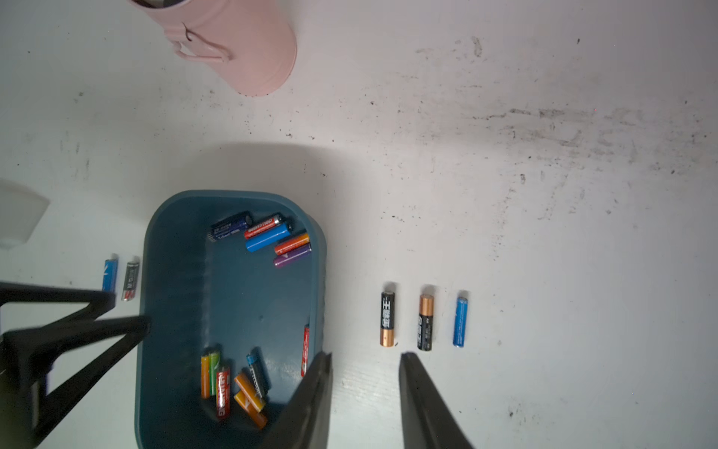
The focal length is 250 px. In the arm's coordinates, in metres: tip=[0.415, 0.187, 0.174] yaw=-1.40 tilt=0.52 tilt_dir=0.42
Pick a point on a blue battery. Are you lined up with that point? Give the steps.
Blue battery: pixel (278, 232)
Going straight down, the gripper lands at: (382, 282)
Gap right in the picture ~ -0.109 m
Gap up in the picture ~ 0.047 m
Picture right, in the arm's axes = (cos(yaw), sin(yaw)) = (cos(-1.40), sin(-1.40)) = (0.170, -0.985)
Picture up, in the arm's axes = (-sin(yaw), cos(yaw)) = (0.985, 0.170)
Move = gap right * picture right + gap up * picture up = -0.109 * (0.170, -0.985) + 0.047 * (0.985, 0.170) = (0.028, 0.115) m
New position = tip + move = (0.415, 0.187) + (0.028, 0.115) = (0.443, 0.302) m
Length of the move = sqrt(0.028**2 + 0.115**2) = 0.118 m
Lined up (within 0.02 m)? 0.118 >= 0.02, so no
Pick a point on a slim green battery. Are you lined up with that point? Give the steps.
Slim green battery: pixel (213, 354)
Going straight down, the gripper lands at: (382, 282)
Gap right in the picture ~ -0.185 m
Gap up in the picture ~ -0.078 m
Picture right, in the arm's axes = (cos(yaw), sin(yaw)) = (cos(-1.40), sin(-1.40)) = (0.170, -0.985)
Picture up, in the arm's axes = (-sin(yaw), cos(yaw)) = (0.985, 0.170)
Move = gap right * picture right + gap up * picture up = -0.185 * (0.170, -0.985) + (-0.078) * (0.985, 0.170) = (-0.108, 0.169) m
New position = tip + move = (0.415, 0.187) + (-0.108, 0.169) = (0.307, 0.356) m
Length of the move = sqrt((-0.108)**2 + 0.169**2) = 0.201 m
Lined up (within 0.02 m)? 0.201 >= 0.02, so no
